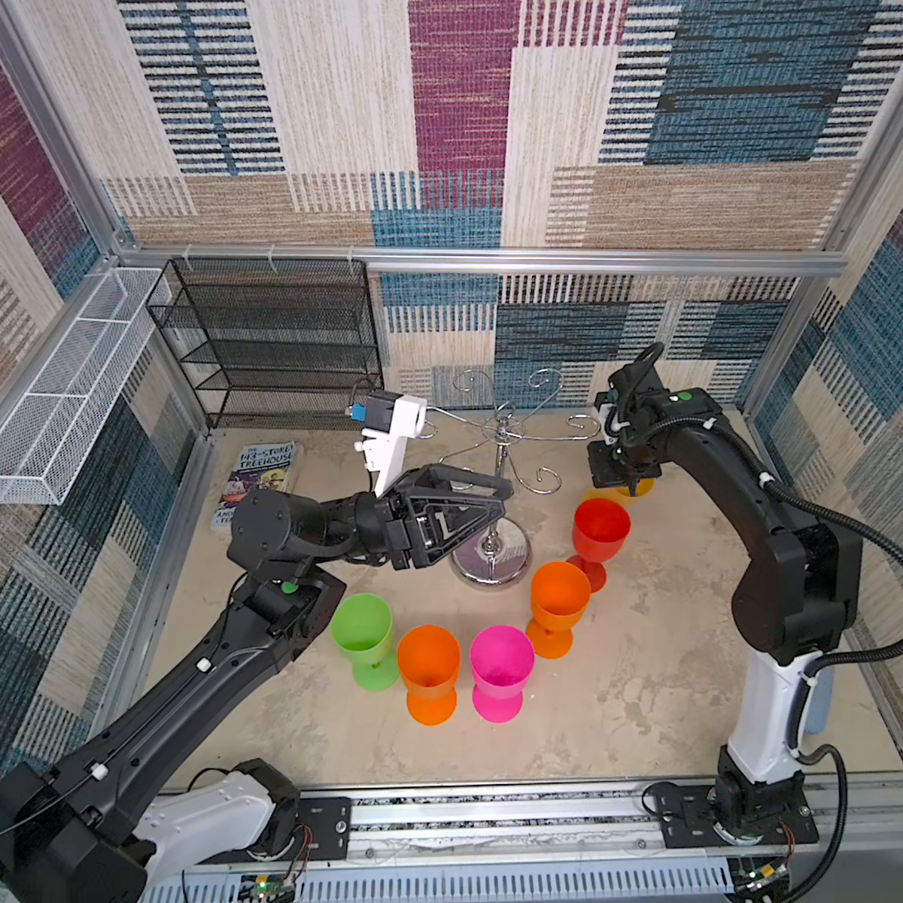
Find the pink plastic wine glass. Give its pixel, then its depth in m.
(500, 664), 0.797 m
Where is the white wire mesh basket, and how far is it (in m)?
(28, 460), 0.711 m
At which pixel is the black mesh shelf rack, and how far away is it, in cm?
(293, 342), 112.4 cm
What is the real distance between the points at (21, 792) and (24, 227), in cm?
71.8
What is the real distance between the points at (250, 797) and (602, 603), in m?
0.593
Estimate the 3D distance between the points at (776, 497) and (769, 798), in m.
0.363
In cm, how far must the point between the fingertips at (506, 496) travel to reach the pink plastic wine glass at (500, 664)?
39.0
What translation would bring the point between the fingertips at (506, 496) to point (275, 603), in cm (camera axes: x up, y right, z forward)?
-9.7, -20.5, 1.6
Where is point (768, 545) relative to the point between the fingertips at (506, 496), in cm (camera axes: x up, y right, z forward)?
-4.5, 24.1, 2.2
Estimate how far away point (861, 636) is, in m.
0.955
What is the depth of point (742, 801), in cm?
66.7
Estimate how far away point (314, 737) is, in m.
0.827
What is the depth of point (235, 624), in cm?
49.7
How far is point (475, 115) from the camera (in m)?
0.812
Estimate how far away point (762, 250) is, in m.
0.998
